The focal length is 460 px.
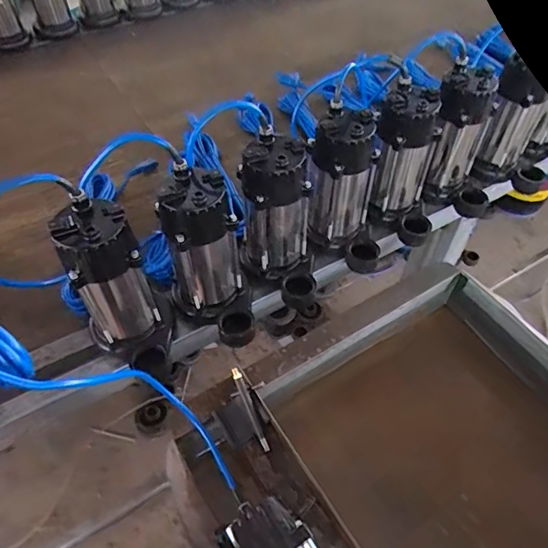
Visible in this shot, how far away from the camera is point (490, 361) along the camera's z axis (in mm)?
807

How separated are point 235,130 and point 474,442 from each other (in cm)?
81.2

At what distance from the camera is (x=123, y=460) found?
1.43m

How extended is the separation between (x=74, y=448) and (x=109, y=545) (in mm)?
287

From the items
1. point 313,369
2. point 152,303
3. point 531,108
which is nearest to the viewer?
point 152,303

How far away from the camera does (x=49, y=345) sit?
71.1cm

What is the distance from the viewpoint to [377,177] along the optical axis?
842mm

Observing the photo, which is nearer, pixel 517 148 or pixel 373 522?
pixel 373 522

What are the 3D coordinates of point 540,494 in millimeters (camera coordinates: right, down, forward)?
(407, 338, 710)

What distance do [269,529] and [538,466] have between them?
19.12 inches

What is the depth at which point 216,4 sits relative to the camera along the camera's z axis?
1595 mm

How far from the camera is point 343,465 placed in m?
0.79

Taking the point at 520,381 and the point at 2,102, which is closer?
the point at 520,381

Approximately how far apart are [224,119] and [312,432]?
697mm

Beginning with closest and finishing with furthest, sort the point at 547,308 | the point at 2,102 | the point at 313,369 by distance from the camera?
the point at 313,369
the point at 2,102
the point at 547,308

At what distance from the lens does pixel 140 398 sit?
4.692ft

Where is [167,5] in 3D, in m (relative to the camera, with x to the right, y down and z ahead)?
(-0.342, -0.862, 1.491)

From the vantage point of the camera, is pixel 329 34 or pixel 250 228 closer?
pixel 250 228

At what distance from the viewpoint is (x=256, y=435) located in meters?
0.62

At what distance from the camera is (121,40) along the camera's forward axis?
1356 millimetres

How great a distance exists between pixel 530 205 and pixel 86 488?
6.979 ft

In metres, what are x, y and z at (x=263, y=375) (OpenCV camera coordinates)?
(-0.015, 0.150, 0.690)

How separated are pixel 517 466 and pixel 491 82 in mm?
626
